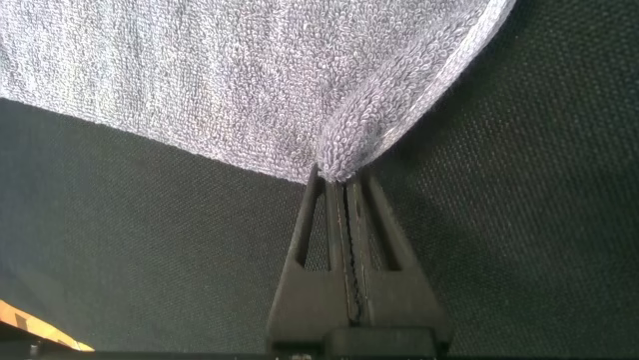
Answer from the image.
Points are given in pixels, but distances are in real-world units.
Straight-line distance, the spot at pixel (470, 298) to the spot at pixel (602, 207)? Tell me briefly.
Estimated: 57 millimeters.
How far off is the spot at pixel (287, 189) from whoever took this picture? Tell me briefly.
Approximately 152 millimeters.
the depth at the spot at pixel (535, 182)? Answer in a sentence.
It's roughly 113 millimeters from the lens.
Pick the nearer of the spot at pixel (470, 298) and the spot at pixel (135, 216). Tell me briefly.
The spot at pixel (470, 298), I think.
